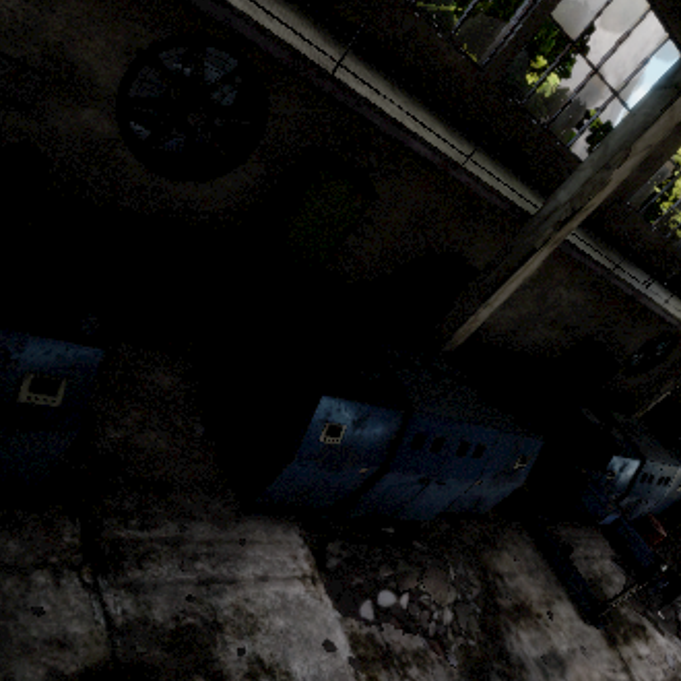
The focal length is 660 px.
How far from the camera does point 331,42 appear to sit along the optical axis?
31.5ft

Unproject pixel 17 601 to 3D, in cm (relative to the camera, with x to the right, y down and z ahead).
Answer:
(-269, 221, 544)

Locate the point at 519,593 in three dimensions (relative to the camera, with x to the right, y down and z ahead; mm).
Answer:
(2934, 4172, 10210)

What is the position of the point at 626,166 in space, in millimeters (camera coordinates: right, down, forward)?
(4357, -2570, 10219)

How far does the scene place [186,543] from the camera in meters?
6.94

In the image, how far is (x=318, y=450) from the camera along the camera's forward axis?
25.1 feet

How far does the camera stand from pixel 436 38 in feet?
36.3

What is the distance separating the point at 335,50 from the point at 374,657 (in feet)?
25.4

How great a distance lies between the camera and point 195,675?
583cm

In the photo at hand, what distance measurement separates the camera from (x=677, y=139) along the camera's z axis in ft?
49.2

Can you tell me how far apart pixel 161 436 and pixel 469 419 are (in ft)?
13.6

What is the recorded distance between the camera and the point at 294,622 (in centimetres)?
699

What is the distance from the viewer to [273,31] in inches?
292

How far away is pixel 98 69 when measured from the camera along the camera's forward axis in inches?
375
